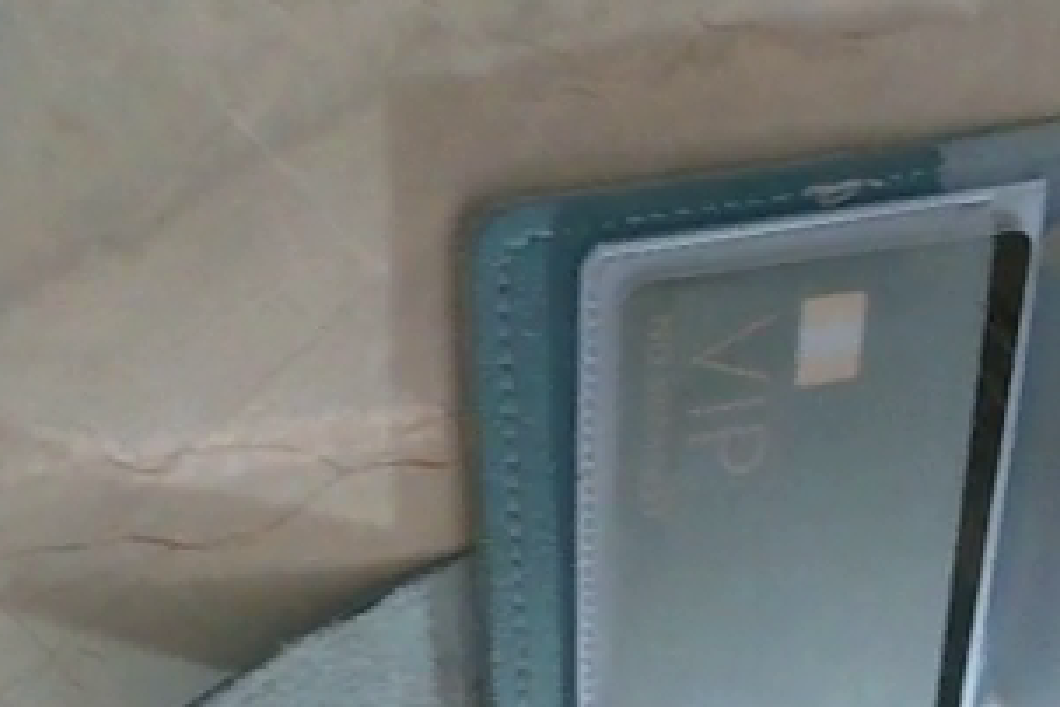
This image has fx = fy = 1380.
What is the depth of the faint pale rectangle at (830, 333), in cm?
15.7
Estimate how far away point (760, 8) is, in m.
0.146
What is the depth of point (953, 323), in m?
0.162
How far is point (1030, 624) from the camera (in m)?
0.191
